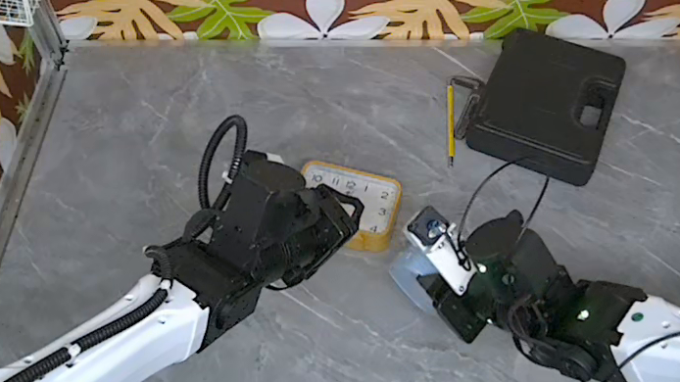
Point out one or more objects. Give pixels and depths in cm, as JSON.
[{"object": "black plastic tool case", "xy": [544, 105], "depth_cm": 106.9}, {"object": "yellow pencil", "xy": [452, 100], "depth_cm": 115.2}]
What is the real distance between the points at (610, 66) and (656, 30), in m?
0.177
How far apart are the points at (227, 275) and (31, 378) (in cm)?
19.0
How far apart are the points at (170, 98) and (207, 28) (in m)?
0.165
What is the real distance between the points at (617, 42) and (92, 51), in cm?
91.7
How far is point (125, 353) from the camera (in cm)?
51.7
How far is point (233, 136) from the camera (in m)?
1.110
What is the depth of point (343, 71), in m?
1.208
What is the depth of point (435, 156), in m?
1.087
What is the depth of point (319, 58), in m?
1.237
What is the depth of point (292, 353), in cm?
89.7
